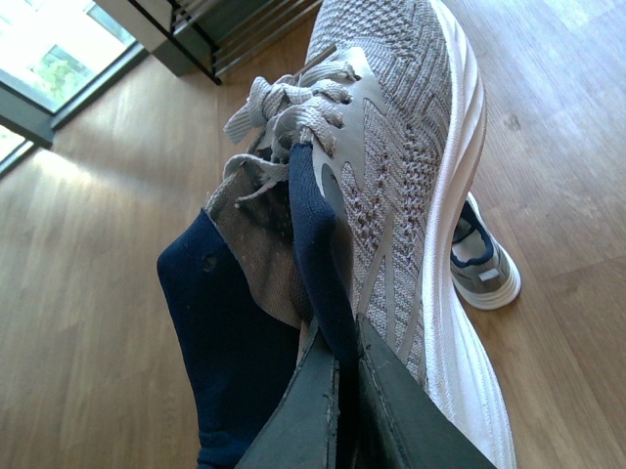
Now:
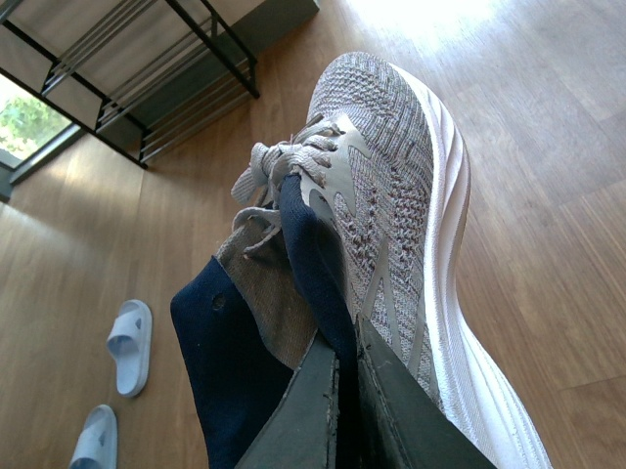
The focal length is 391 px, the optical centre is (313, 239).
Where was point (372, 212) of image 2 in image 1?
[380, 182]
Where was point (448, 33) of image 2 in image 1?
out of view
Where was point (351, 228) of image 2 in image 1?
[357, 205]
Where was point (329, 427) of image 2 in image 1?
on the gripper
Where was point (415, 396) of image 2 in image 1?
on the gripper
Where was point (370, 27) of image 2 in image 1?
out of view
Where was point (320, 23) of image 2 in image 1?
out of view
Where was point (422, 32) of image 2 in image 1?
out of view
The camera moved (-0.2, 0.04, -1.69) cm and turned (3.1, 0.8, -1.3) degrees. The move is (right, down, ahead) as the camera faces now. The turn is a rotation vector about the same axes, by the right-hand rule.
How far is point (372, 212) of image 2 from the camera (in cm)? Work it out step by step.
Same point in image 1: (380, 182)
Lens distortion: small
Without the rotation = (380, 182) rotated by (-3.1, -0.8, 1.3) degrees = (375, 205)
Parallax in y = 205 - 212 = -7 px, too small to triangulate
Depth by eye ≈ 14.0 cm
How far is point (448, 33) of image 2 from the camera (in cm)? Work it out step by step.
Same point in image 1: out of view, so can't triangulate
Depth by eye ≈ 83.8 cm
